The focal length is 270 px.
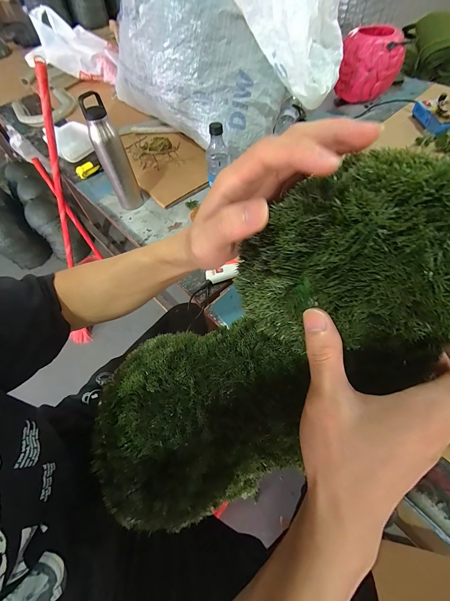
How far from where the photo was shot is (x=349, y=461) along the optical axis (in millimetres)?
155

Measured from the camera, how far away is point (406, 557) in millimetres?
787

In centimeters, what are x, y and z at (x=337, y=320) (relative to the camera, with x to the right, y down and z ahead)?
(7.7, 1.3, 18.3)

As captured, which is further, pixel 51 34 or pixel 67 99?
pixel 67 99

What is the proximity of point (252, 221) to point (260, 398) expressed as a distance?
184mm

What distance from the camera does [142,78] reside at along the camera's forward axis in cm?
71.4

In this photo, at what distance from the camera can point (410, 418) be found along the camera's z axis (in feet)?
0.501

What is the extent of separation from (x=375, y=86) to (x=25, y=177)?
1885mm

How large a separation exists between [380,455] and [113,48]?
1.669 meters

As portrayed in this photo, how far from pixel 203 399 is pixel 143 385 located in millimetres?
78

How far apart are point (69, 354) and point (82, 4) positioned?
2.219m

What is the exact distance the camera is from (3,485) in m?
0.252

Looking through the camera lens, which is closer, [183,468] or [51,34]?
[183,468]

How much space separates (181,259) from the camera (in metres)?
0.259

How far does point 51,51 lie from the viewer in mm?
1090

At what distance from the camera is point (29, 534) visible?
0.864 feet

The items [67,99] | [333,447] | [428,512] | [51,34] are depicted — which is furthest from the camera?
[67,99]

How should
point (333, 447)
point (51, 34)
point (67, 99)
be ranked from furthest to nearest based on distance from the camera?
point (67, 99) > point (51, 34) > point (333, 447)

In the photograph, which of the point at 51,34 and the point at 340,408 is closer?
the point at 340,408

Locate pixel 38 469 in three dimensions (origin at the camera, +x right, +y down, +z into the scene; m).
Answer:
(-0.210, 0.190, 0.299)

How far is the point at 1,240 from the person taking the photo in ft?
5.122

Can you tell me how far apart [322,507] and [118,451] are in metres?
0.231

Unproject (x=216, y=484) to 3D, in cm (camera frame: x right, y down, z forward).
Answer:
(-0.9, 20.0, 28.8)
